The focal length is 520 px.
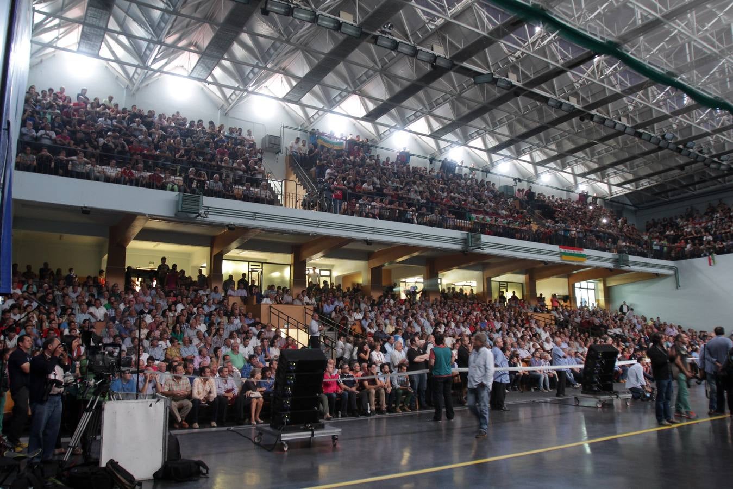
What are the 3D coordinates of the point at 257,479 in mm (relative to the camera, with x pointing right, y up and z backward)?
(-1190, -2561, -5625)

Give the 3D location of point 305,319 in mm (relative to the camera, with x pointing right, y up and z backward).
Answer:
(-1990, -2440, -16734)

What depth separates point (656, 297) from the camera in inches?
1187

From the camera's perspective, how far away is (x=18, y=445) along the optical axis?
7.12 m

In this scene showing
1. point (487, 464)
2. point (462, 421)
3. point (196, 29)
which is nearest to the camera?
point (487, 464)

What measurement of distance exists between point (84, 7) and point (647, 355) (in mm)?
18801

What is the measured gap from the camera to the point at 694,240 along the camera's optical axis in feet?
98.7

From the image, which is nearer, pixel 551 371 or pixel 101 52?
pixel 551 371

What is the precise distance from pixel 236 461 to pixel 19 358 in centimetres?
301

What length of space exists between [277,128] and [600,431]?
1880 centimetres

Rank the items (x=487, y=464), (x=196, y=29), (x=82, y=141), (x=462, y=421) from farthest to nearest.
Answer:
(x=196, y=29), (x=82, y=141), (x=462, y=421), (x=487, y=464)

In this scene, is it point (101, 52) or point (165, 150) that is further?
point (101, 52)

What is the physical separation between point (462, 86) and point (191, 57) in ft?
36.7

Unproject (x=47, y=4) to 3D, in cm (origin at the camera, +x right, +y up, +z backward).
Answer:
(-1003, 753, -1620)

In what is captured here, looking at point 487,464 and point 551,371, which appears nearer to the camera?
point 487,464

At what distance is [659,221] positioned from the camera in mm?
35406

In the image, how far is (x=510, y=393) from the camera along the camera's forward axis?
1416 cm

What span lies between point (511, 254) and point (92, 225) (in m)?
16.0

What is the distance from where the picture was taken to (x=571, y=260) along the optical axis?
24203 millimetres

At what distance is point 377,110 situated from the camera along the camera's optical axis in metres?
23.2

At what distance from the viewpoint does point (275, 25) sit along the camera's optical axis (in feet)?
58.2

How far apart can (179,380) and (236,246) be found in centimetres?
886

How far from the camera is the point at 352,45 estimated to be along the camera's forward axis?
17.9 meters
